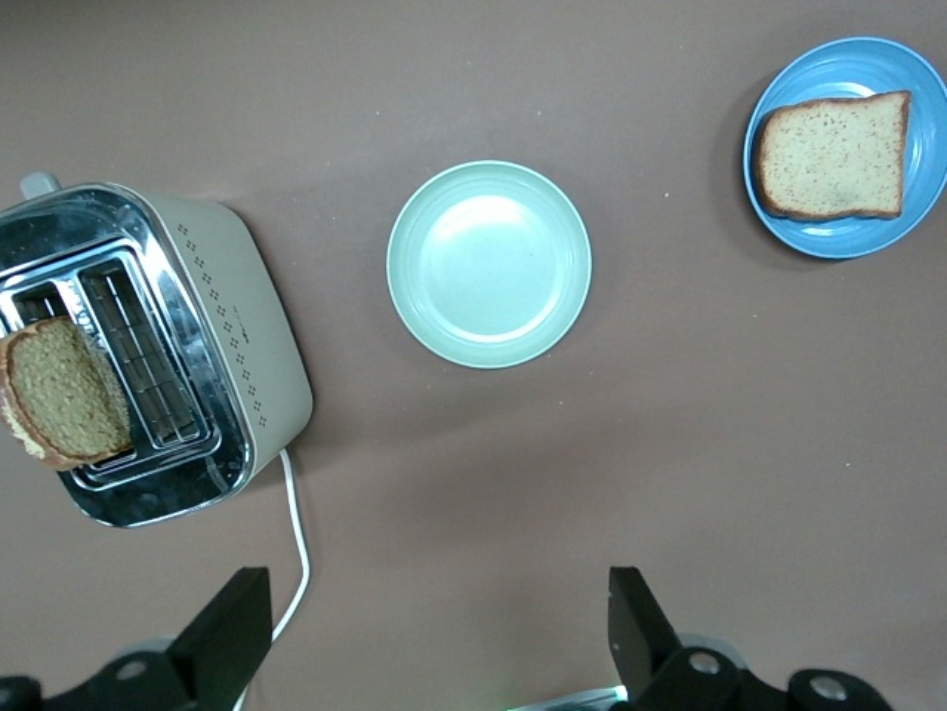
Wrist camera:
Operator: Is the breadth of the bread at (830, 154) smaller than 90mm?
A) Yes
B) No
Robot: B
